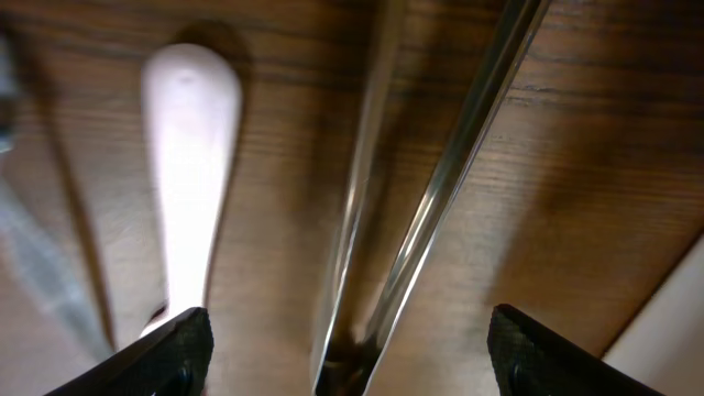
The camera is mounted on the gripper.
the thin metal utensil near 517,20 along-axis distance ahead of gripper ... 1.0 inches
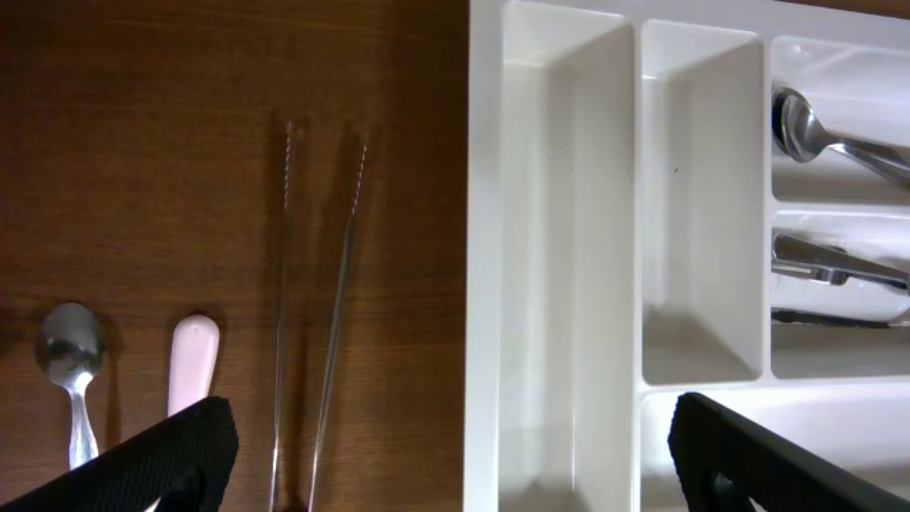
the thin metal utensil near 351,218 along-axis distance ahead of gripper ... 6.8 inches
